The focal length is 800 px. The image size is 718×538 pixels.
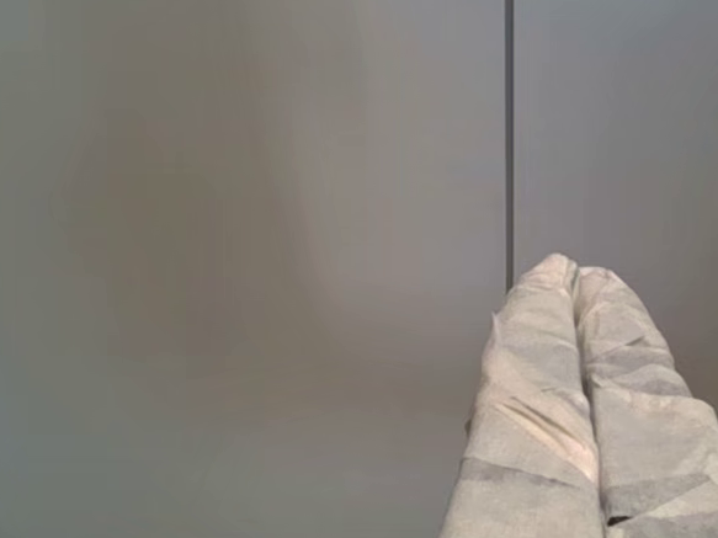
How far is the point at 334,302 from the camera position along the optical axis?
53.2cm

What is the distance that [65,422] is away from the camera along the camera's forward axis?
2.011 ft

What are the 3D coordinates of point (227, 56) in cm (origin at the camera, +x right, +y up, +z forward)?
(-6.5, 10.6, 43.5)

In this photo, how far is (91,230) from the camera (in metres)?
0.506

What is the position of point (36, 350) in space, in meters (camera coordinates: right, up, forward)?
(-0.207, -0.054, 0.568)

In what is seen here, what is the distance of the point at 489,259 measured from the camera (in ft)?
1.653

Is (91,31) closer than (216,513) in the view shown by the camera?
Yes

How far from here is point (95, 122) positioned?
46.2 cm

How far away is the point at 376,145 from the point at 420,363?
0.560 feet

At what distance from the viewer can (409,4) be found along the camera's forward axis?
0.411 m

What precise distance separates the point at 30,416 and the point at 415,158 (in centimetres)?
34.1

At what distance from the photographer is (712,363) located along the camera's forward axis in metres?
0.549

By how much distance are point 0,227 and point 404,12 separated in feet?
0.864

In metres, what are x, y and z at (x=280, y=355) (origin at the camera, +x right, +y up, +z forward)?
(-0.053, -0.058, 0.564)

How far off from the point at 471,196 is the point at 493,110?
0.055 metres

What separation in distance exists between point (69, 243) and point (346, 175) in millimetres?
169

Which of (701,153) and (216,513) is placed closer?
(701,153)

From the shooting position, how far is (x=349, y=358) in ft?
1.845

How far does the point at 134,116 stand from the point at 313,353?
0.191m

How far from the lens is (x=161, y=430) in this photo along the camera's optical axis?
24.21 inches

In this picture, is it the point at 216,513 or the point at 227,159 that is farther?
the point at 216,513
